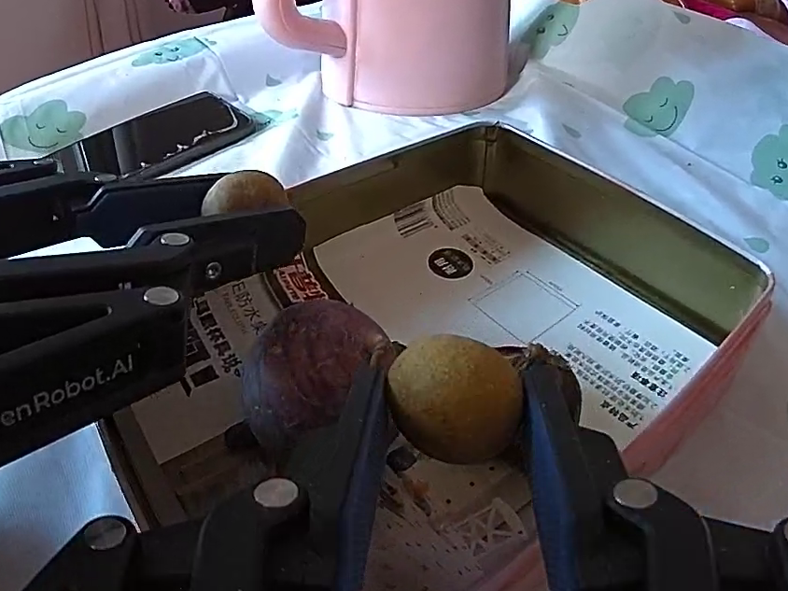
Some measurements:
1. Of the similar brown-green fruit at pixel column 454, row 391 and the pink kettle, which is smaller once you account for perspective?
Options: the similar brown-green fruit | the pink kettle
the similar brown-green fruit
2. Going by the picture alone, is the similar brown-green fruit at pixel column 454, row 391 up or down from the pink kettle? One word.
Options: down | up
down
3. Seen from the camera, does the similar brown-green fruit at pixel column 454, row 391 have to move closer or farther to get over to the pink kettle?
Options: closer | farther
farther
